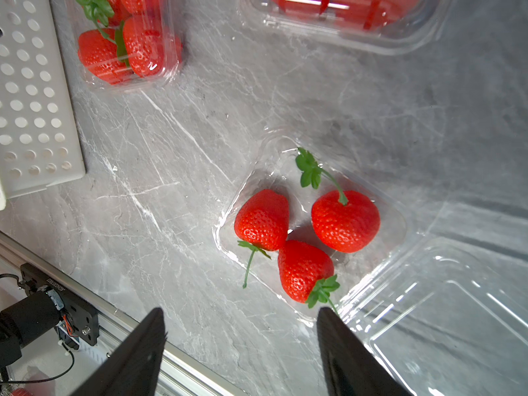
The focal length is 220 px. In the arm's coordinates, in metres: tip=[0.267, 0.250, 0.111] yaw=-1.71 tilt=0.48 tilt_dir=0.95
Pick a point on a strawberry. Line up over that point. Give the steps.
Strawberry: pixel (262, 221)
Where the gripper would land: (288, 240)
Offset right in the picture ≈ -0.016 m
Offset up in the picture ≈ 0.016 m
Picture right, in the arm's axes = (cos(yaw), sin(yaw)) = (cos(-1.71), sin(-1.71)) = (-0.139, -0.990)
Picture up, in the arm's axes = (-sin(yaw), cos(yaw)) = (0.990, -0.139)
Move = offset right × picture right + offset up × picture up = -0.016 × (-0.139, -0.990) + 0.016 × (0.990, -0.139) = (0.018, 0.014) m
Target = tip + move = (0.267, 0.250) + (0.018, 0.014) = (0.285, 0.264) m
Length of the move = √(0.018² + 0.014²) = 0.023 m
Lined up before moving (within 0.02 m)? 0.023 ≥ 0.02, so no
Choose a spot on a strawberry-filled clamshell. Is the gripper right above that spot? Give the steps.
Strawberry-filled clamshell: pixel (275, 174)
Where the gripper would land: (288, 240)
Offset right in the picture ≈ -0.016 m
Offset up in the picture ≈ 0.043 m
Picture right, in the arm's axes = (cos(yaw), sin(yaw)) = (cos(-1.71), sin(-1.71)) = (-0.139, -0.990)
Picture up, in the arm's axes = (-sin(yaw), cos(yaw)) = (0.990, -0.139)
Move = offset right × picture right + offset up × picture up = -0.016 × (-0.139, -0.990) + 0.043 × (0.990, -0.139) = (0.045, 0.010) m
Target = tip + move = (0.267, 0.250) + (0.045, 0.010) = (0.312, 0.260) m
Length of the move = √(0.045² + 0.010²) = 0.046 m
Lined up (within 0.02 m)? 0.046 ≥ 0.02, so no
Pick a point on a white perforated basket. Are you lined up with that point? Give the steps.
White perforated basket: pixel (4, 142)
Where the gripper would land: (288, 240)
Offset right in the picture ≈ -0.252 m
Offset up in the picture ≈ 0.064 m
Picture right, in the arm's axes = (cos(yaw), sin(yaw)) = (cos(-1.71), sin(-1.71)) = (-0.139, -0.990)
Picture up, in the arm's axes = (-sin(yaw), cos(yaw)) = (0.990, -0.139)
Move = offset right × picture right + offset up × picture up = -0.252 × (-0.139, -0.990) + 0.064 × (0.990, -0.139) = (0.098, 0.241) m
Target = tip + move = (0.267, 0.250) + (0.098, 0.241) = (0.365, 0.491) m
Length of the move = √(0.098² + 0.241²) = 0.260 m
Lined up (within 0.02 m)? 0.260 ≥ 0.02, so no
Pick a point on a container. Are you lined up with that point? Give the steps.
Container: pixel (411, 23)
Where the gripper would land: (288, 240)
Offset right in the picture ≈ 0.060 m
Offset up in the picture ≈ 0.129 m
Picture right, in the arm's axes = (cos(yaw), sin(yaw)) = (cos(-1.71), sin(-1.71)) = (-0.139, -0.990)
Picture up, in the arm's axes = (-sin(yaw), cos(yaw)) = (0.990, -0.139)
Move = offset right × picture right + offset up × picture up = 0.060 × (-0.139, -0.990) + 0.129 × (0.990, -0.139) = (0.119, -0.077) m
Target = tip + move = (0.267, 0.250) + (0.119, -0.077) = (0.386, 0.173) m
Length of the move = √(0.119² + (-0.077)²) = 0.142 m
Lined up (within 0.02 m)? 0.142 ≥ 0.02, so no
